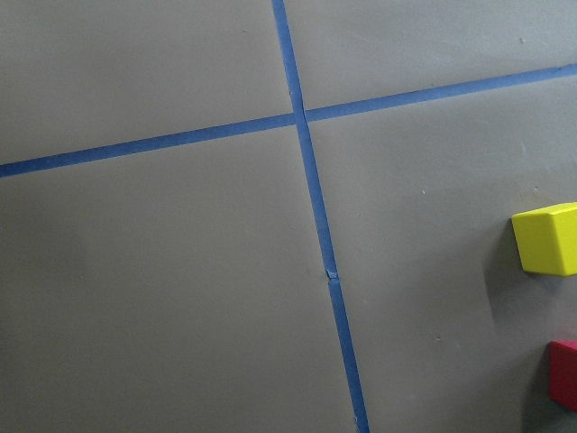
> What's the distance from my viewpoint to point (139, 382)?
It's 32.9cm away.
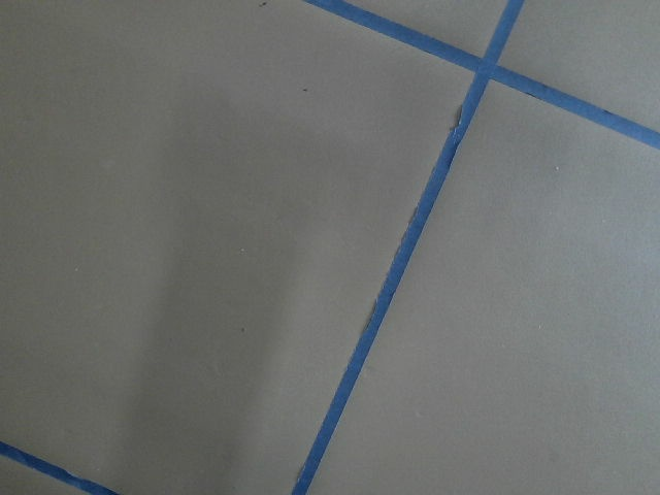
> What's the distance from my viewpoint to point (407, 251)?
It's 34.5cm away.
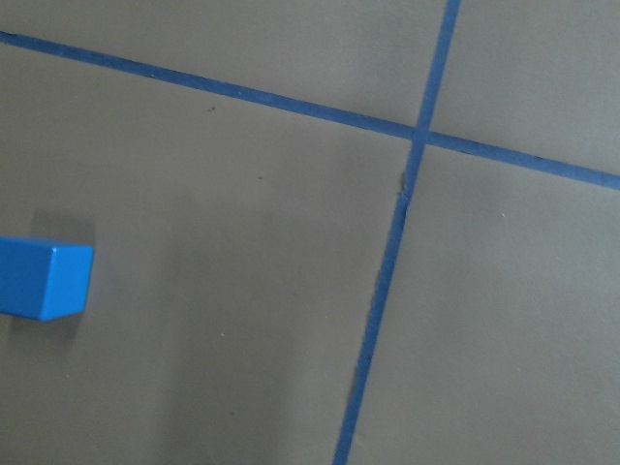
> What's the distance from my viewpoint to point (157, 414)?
It's 34.4cm away.
